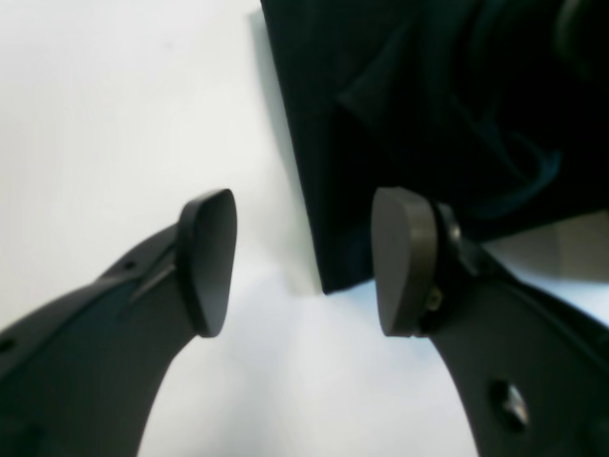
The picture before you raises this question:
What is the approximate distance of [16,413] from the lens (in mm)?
48

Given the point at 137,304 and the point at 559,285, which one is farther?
the point at 559,285

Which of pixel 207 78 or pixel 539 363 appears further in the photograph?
pixel 207 78

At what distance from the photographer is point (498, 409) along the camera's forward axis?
0.225 feet

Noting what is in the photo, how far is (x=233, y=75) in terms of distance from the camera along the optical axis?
0.199 meters

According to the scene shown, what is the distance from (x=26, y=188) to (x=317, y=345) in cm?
16.9

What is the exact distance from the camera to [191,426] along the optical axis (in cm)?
15.0

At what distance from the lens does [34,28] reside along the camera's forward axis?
20.8 cm

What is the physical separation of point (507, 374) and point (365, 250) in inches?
4.13

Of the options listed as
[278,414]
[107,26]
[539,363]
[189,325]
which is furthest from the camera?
[107,26]

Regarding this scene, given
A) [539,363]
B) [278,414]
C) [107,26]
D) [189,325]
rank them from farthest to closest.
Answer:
[107,26]
[278,414]
[189,325]
[539,363]

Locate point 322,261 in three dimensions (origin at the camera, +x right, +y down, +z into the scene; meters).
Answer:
(0.009, 0.016, 0.167)

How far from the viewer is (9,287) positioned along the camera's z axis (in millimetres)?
167

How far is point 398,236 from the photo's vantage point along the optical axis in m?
0.086

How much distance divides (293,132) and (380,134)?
46mm

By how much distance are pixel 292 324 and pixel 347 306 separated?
0.027m

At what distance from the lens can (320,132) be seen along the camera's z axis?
182mm

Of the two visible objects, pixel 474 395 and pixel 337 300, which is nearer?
pixel 474 395

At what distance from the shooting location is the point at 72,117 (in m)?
0.192

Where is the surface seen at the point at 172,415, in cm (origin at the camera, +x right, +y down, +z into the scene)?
(-5.8, 8.2, 15.2)

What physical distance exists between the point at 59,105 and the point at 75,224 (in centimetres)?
7.2

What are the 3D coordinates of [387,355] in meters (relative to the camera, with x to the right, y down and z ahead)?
(0.039, 0.059, 0.159)
